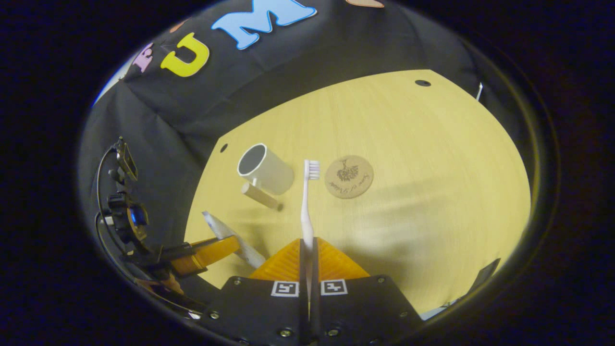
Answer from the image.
Which one is less deep in the scene, the toothbrush at (x=307, y=226) or the coaster at (x=349, y=176)?
=> The closer one is the toothbrush.
Which one is less deep in the scene, the cup at (x=265, y=169) or the spot at pixel (x=315, y=141)?
=> The closer one is the cup at (x=265, y=169).
Which one is less deep in the scene, the desktop at (x=432, y=168) or the spot at pixel (x=285, y=176)?
=> The closer one is the desktop at (x=432, y=168).
Which one is less deep in the scene, the spot at pixel (x=271, y=222) or the spot at pixel (x=373, y=86)?
=> The closer one is the spot at pixel (x=271, y=222).
Which one is less deep in the scene, the spot at pixel (x=231, y=105) or the spot at pixel (x=246, y=274)?
=> The closer one is the spot at pixel (x=246, y=274).
Depth to the spot at pixel (x=329, y=268), please. Round it.
=> I'd estimate 0.09 m.
Estimate the true distance between the coaster at (x=349, y=176) and the desktop at (x=432, y=168). Round it.
=> Approximately 0.16 m.
